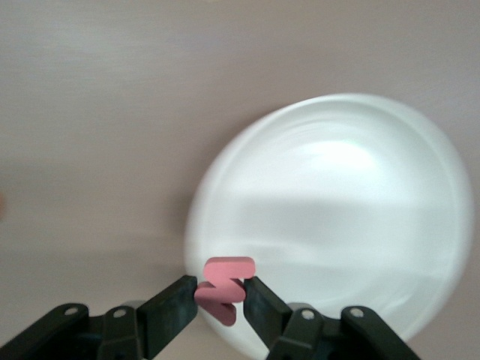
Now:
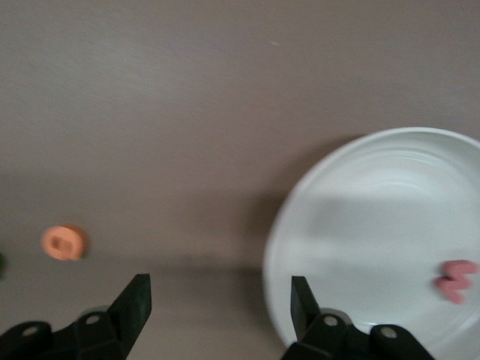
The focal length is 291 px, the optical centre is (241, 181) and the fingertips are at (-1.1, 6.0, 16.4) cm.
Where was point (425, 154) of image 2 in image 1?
[351, 126]
